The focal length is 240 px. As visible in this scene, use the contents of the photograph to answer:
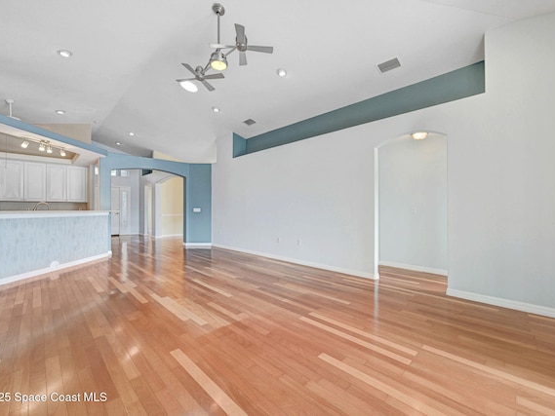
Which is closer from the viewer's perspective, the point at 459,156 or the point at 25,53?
the point at 459,156

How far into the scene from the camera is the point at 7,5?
3.02m

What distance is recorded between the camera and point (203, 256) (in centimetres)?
627

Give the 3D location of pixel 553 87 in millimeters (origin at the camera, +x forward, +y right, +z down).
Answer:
(2596, 3091, -1352)

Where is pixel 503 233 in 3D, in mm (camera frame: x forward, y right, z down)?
(2876, 2785, 312)

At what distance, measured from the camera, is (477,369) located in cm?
171

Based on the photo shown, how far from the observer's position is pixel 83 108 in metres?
6.20

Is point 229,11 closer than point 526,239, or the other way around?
point 526,239

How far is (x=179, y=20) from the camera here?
3.52 m

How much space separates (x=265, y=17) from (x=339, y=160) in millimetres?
2498

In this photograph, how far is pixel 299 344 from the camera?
2.11m

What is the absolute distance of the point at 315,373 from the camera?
171 centimetres

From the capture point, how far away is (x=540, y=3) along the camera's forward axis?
8.38 ft

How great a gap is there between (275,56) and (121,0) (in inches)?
82.3

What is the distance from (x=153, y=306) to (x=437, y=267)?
470 centimetres

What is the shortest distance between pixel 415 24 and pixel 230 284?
4.40 meters

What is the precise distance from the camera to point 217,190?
7953 millimetres

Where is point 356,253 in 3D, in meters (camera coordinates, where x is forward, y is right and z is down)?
(4.35, 1.44, 0.83)

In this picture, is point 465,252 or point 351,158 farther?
point 351,158

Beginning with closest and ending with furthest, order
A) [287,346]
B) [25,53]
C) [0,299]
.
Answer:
[287,346], [0,299], [25,53]

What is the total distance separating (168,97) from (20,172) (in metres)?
4.14

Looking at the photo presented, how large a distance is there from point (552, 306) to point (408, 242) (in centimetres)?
231

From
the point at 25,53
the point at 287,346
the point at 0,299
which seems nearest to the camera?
the point at 287,346
